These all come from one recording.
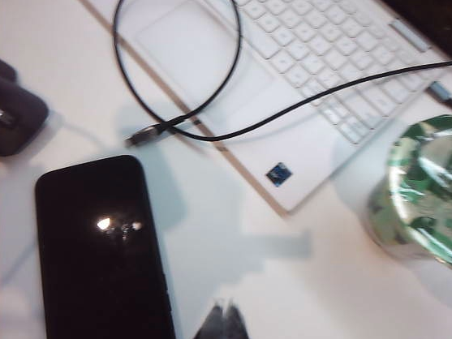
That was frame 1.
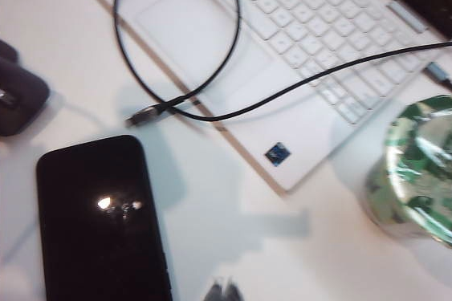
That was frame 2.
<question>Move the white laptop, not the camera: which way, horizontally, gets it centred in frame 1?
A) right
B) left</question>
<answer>B)</answer>
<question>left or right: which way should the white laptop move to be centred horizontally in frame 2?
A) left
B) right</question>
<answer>A)</answer>
